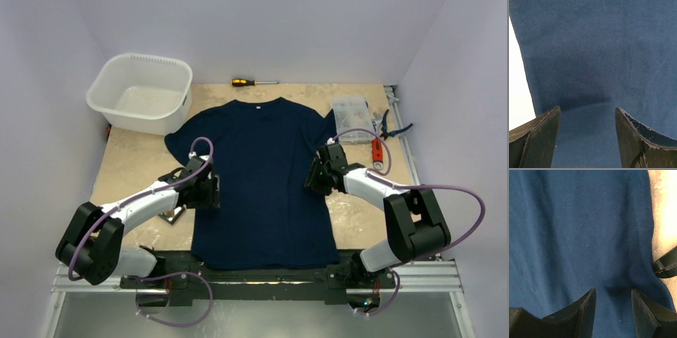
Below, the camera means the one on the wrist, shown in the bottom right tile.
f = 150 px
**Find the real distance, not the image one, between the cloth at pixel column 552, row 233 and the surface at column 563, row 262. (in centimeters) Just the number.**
3.3

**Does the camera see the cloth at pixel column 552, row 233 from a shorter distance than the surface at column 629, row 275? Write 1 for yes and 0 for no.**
0

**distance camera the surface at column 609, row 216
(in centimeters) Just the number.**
13.2

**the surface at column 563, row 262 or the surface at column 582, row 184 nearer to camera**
surface at column 582, row 184

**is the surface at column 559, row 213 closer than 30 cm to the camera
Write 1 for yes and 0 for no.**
1

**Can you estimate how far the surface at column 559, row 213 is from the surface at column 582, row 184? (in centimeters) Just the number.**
3.8

